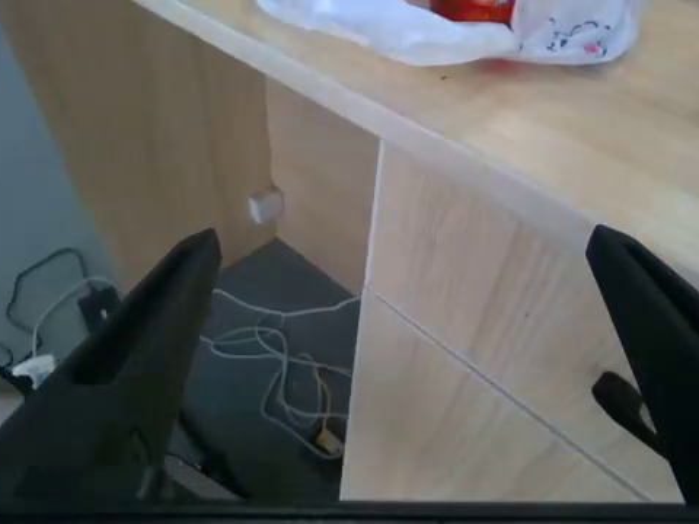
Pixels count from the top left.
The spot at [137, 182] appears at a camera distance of 108.1 centimetres.
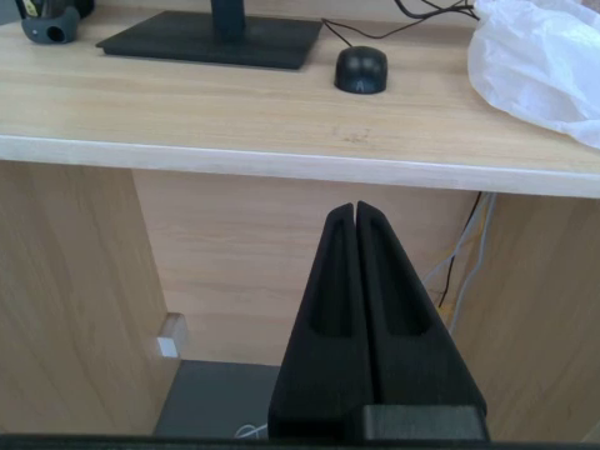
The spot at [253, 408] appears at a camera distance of 116.0 centimetres.
